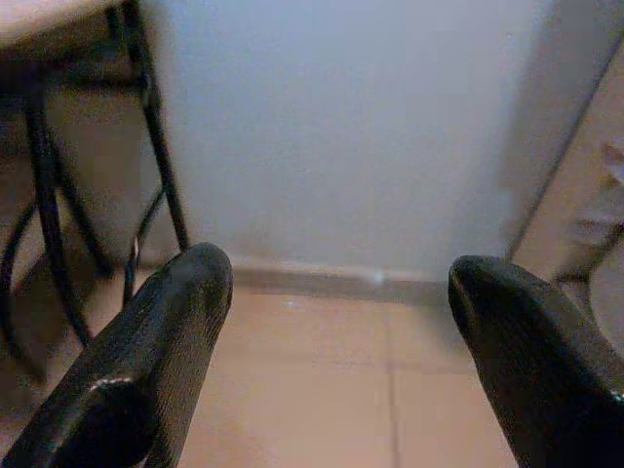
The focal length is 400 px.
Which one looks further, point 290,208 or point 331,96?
point 290,208

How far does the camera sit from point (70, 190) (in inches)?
32.83

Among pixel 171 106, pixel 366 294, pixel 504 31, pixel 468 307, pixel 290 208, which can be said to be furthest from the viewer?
pixel 366 294

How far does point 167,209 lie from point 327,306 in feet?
1.420

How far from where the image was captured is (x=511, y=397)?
7.4 cm

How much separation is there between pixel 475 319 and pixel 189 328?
62mm

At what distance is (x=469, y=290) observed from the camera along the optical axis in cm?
9.1

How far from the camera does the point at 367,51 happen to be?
2.029 feet

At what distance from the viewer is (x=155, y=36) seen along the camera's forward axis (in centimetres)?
61.5

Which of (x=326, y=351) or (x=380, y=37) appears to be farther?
(x=326, y=351)

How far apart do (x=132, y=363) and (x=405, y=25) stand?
2.121 ft

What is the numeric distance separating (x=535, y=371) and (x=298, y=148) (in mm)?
700

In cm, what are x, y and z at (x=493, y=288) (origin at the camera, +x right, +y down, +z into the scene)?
(3.8, 1.2, 8.0)

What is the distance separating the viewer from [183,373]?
0.227 feet

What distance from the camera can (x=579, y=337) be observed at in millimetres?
62

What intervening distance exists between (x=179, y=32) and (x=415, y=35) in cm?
36.5

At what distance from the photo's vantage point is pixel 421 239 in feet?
2.851

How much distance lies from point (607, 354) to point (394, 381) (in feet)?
2.726

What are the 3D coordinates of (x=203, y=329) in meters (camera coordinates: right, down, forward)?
(-0.022, 0.020, 0.080)

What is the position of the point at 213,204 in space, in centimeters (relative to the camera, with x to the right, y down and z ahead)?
(-20.5, -5.3, 83.6)

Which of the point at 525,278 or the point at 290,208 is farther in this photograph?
the point at 290,208

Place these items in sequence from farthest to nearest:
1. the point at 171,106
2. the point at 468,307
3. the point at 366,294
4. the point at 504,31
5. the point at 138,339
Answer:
the point at 366,294 → the point at 171,106 → the point at 504,31 → the point at 468,307 → the point at 138,339

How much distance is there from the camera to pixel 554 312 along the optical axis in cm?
6.7
